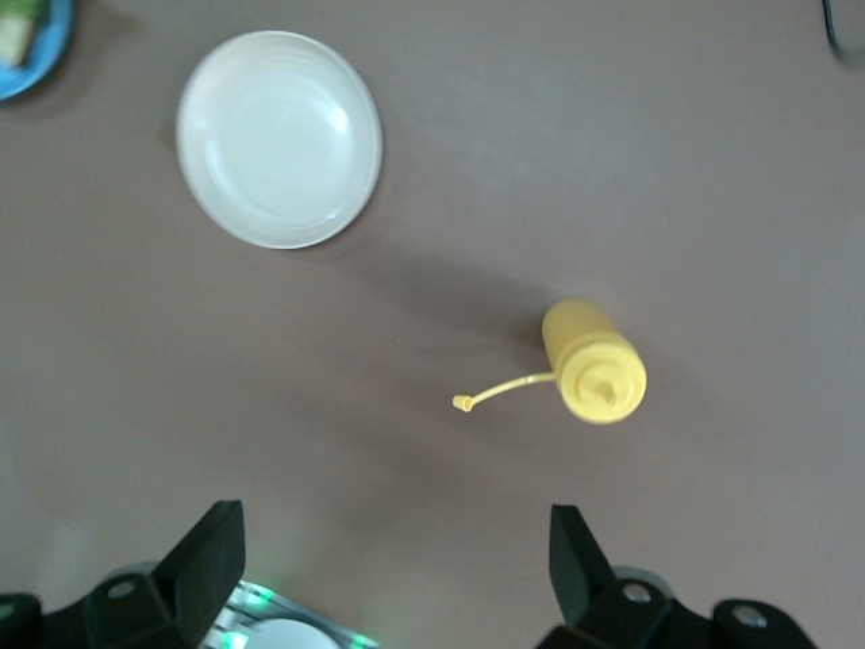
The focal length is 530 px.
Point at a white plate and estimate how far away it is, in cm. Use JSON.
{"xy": [277, 118], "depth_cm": 51.4}
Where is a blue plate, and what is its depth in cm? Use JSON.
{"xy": [56, 26], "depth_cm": 50.1}
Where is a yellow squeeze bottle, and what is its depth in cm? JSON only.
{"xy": [599, 372], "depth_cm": 37.1}
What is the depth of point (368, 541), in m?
0.631
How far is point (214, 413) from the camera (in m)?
0.610
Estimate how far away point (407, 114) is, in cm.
50.5
